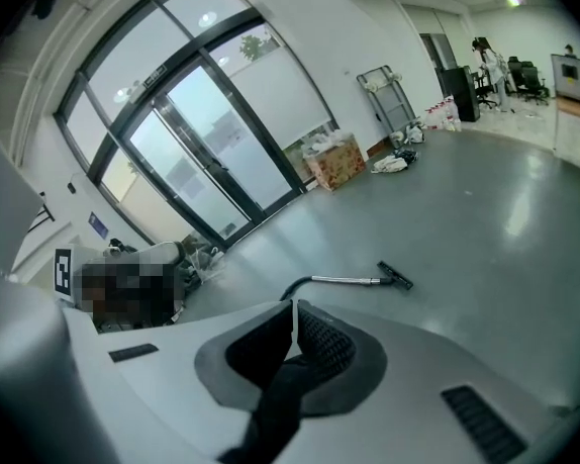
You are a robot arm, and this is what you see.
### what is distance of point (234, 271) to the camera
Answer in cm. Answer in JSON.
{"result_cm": 182.3}

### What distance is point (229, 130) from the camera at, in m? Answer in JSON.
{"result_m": 1.696}

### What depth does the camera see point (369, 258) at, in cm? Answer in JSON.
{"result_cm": 95.0}

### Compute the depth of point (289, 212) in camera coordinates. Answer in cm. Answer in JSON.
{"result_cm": 210.5}

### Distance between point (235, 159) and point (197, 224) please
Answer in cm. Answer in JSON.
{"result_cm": 112.6}

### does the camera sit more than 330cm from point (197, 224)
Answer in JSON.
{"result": false}

